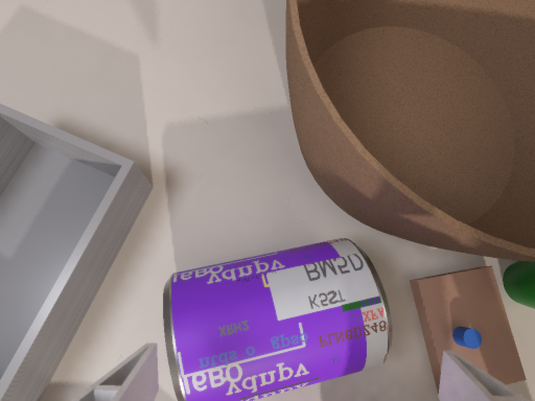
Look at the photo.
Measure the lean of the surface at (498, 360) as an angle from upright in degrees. 90°
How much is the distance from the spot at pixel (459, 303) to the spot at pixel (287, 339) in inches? 5.7 inches
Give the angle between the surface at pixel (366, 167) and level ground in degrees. 86°
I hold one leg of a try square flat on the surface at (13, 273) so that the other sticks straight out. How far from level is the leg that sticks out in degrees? 90°
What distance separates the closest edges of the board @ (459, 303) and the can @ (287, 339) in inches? 1.9 inches
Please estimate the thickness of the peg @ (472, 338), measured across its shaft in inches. 0.5 inches
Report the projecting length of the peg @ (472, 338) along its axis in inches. 0.5 inches
